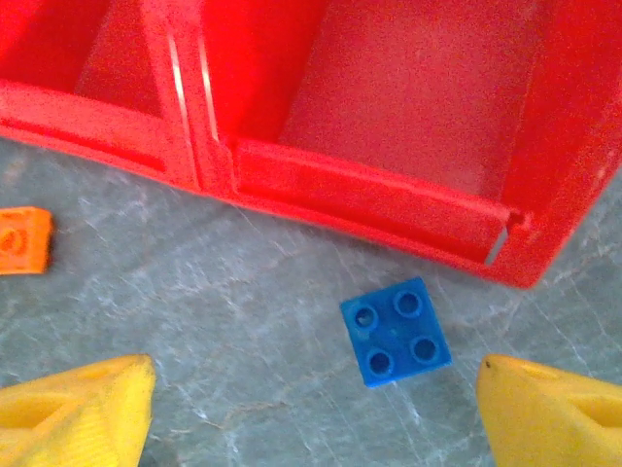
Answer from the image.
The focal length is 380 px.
1. From the viewpoint of someone looking out from the camera, is the red tray at x=443, y=130 on their left or right?
right
2. In which direction, left or right, would the orange brick at x=24, y=226 travel across the frame if it were taken away from the middle?
left
3. After swapping the blue lego at x=392, y=323 with the orange brick at x=24, y=226, is the orange brick at x=24, y=226 on the left or right side of the blue lego at x=392, y=323, as seen by the camera?
right
